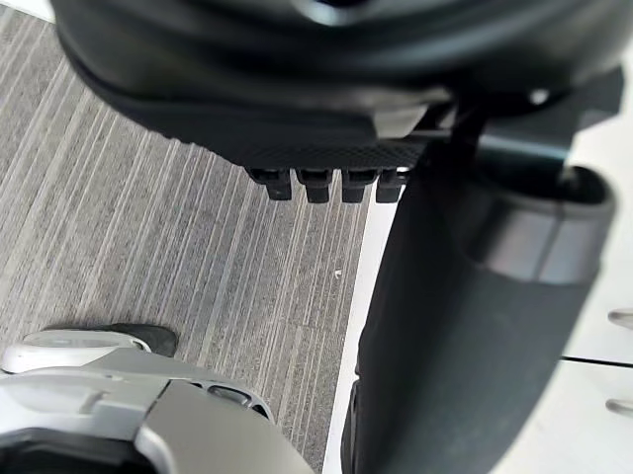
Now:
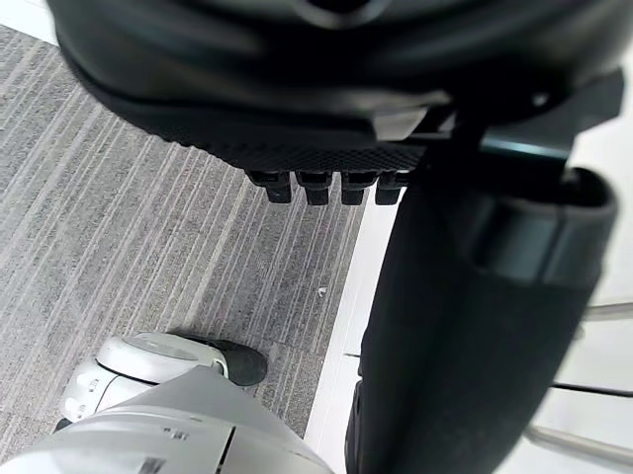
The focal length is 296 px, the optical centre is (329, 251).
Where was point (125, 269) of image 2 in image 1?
[145, 265]
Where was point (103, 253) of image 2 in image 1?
[120, 250]
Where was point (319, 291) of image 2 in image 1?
[336, 274]
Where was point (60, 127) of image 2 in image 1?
[51, 112]
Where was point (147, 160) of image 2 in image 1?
[152, 147]
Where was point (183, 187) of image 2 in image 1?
[193, 174]
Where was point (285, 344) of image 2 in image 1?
[308, 326]
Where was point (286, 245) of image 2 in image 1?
[300, 230]
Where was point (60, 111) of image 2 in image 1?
[47, 93]
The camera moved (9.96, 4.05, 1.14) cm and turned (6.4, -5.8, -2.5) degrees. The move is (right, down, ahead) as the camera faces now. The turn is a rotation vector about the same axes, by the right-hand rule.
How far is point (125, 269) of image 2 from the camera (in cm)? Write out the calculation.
In image 1: (145, 265)
Lens distortion: small
With the camera's turn undone = (145, 265) rotated by (-6.4, 5.8, 2.5) degrees = (182, 290)
Parallax in x = 182 - 125 = 57 px
Pixels from centre = 182 - 329 = -147 px
Depth = (focal length * move right - pixels from centre * move ahead) / parallax = (296 * 9.96 - (-147) * 1.14) / 57 = (2948.16 - (-167.58)) / 57 = 3115.74 / 57 = 54.7 cm
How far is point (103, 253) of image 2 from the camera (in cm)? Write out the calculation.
In image 1: (120, 250)
Lens distortion: small
With the camera's turn undone = (120, 250) rotated by (-6.4, 5.8, 2.5) degrees = (161, 274)
Parallax in x = 161 - 103 = 58 px
Pixels from centre = 161 - 329 = -168 px
Depth = (focal length * move right - pixels from centre * move ahead) / parallax = (296 * 9.96 - (-168) * 1.14) / 58 = (2948.16 - (-191.52)) / 58 = 3139.68 / 58 = 54.1 cm
